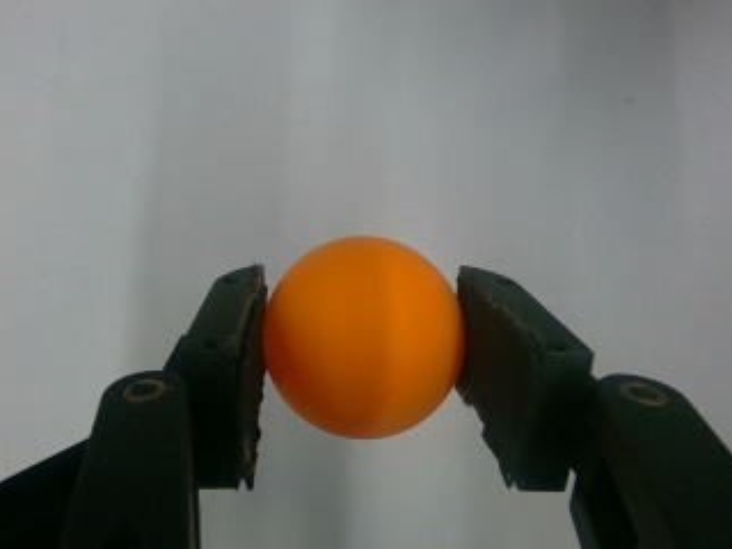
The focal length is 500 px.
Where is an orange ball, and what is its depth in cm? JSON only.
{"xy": [362, 319], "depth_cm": 7.6}
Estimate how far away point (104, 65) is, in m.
0.26
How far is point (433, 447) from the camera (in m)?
0.20
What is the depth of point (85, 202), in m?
0.25
